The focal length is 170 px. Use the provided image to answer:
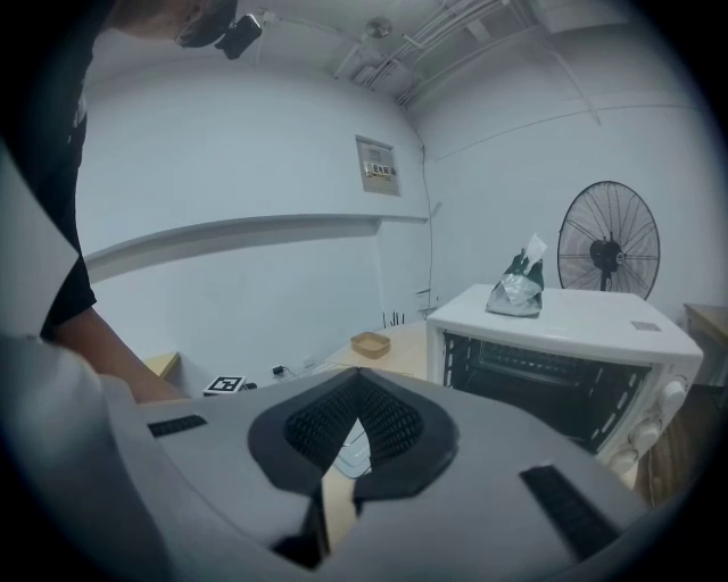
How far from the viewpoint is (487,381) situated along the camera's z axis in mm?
372

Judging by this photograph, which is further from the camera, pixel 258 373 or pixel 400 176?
pixel 400 176

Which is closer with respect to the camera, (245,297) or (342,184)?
(245,297)

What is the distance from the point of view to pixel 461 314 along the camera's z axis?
0.827 ft

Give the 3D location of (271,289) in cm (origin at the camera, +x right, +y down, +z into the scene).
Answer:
(-63.0, 1.3, 113.3)

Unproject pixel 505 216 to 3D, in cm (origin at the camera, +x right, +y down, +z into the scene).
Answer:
(125.4, -61.5, 116.9)

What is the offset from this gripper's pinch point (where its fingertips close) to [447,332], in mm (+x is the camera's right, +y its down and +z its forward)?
(148, 20, 150)

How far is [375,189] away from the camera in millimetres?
1386

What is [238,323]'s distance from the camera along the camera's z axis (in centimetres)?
102.1

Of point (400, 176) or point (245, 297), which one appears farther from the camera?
point (400, 176)

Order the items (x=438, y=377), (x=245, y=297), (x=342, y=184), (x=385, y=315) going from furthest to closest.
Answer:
(x=385, y=315) > (x=342, y=184) > (x=245, y=297) > (x=438, y=377)

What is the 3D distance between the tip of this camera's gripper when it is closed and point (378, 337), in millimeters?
646

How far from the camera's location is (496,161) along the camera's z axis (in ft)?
3.56

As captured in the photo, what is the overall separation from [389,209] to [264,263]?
44.12 inches

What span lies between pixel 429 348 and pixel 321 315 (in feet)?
3.77

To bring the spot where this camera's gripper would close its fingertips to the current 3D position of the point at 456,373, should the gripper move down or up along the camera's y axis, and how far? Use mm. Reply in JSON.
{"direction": "down", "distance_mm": 135}

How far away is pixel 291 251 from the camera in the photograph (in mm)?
1193

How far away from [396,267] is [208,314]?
1.56 metres

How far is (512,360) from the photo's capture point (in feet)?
1.17

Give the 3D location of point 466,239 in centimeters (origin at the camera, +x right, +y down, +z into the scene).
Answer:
(104.4, -47.4, 150.5)

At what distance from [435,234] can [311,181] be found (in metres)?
1.38

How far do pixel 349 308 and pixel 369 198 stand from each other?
948mm

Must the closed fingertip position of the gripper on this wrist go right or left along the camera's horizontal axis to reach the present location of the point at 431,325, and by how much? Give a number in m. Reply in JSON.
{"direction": "right", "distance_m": 0.125}

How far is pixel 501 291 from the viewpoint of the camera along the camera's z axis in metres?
0.21

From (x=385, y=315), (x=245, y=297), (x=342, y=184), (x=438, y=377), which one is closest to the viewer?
(x=438, y=377)

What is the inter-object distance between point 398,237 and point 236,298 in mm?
1454

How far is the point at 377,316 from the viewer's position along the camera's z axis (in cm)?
164.2
